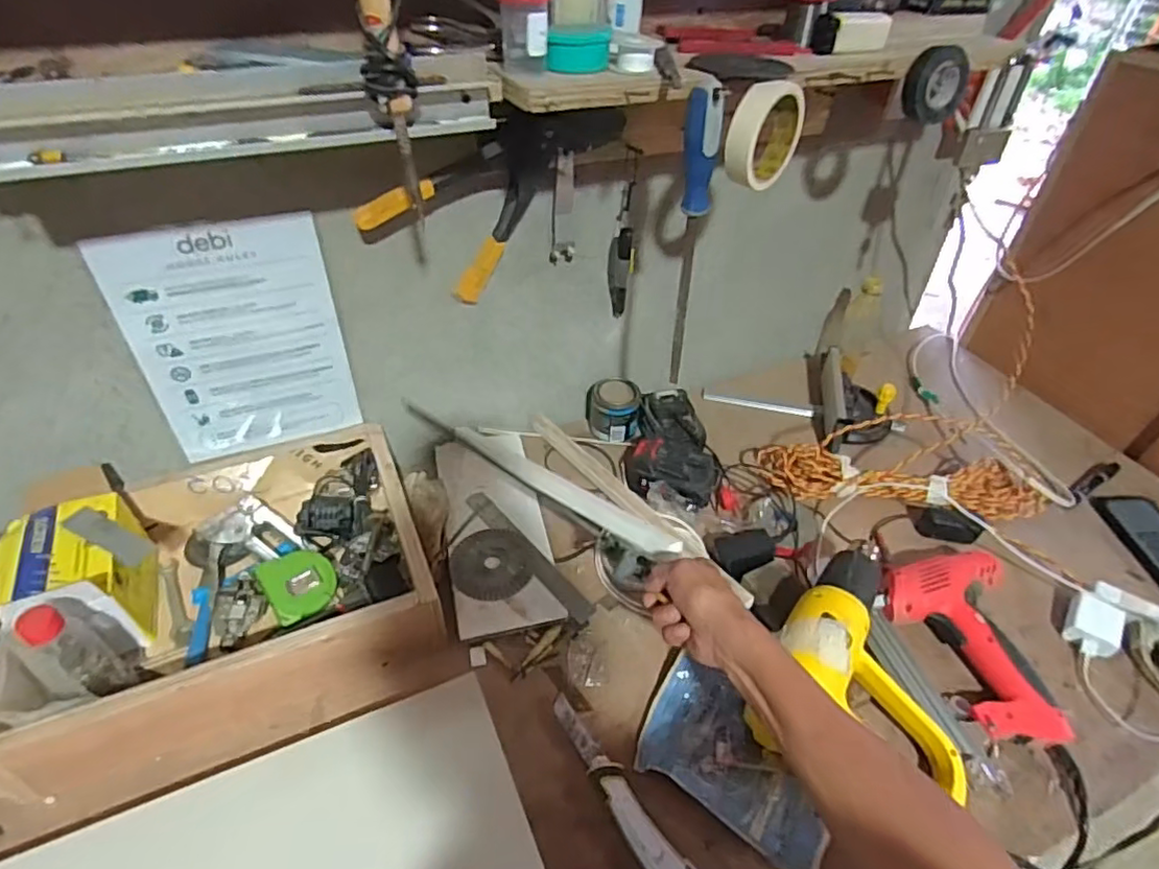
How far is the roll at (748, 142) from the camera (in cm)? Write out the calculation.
Edges: (788, 80), (742, 185)
True span ≈ 10.8 cm
Span in the image = √((788 - 742)² + (185 - 80)²) = 115 px
Focal length ≈ 630 px
Distance = focal length · true span / span in the image = 630 · 10.8 / 115 = 59.2 cm
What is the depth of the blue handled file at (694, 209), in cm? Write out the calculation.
Edges: (713, 81), (670, 382)
True span ≈ 31.1 cm
Span in the image = √((713 - 670)² + (382 - 81)²) = 304 px
Distance = focal length · true span / span in the image = 630 · 31.1 / 304 = 64.5 cm
